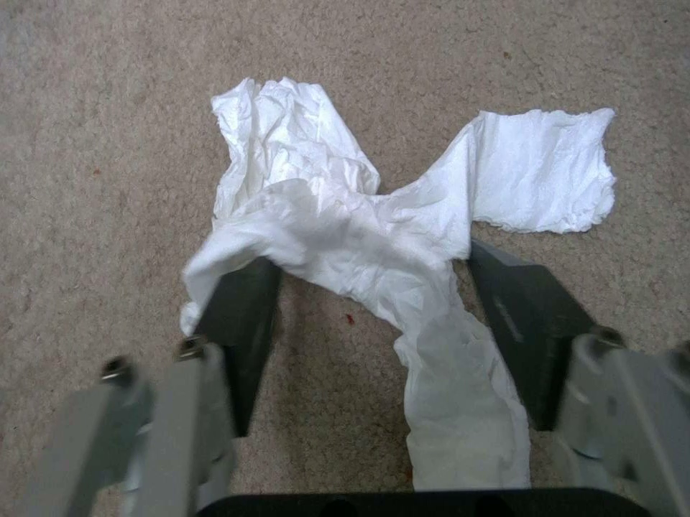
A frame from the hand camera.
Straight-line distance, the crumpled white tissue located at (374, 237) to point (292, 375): 0.049 metres.
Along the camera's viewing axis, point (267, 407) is 0.125 metres out.
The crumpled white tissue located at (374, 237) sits 0.119 metres from the camera.
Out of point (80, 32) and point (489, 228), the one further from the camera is point (80, 32).
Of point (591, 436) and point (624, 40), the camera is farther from point (624, 40).
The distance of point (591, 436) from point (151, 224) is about 0.155 metres.
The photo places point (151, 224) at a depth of 0.142 metres.
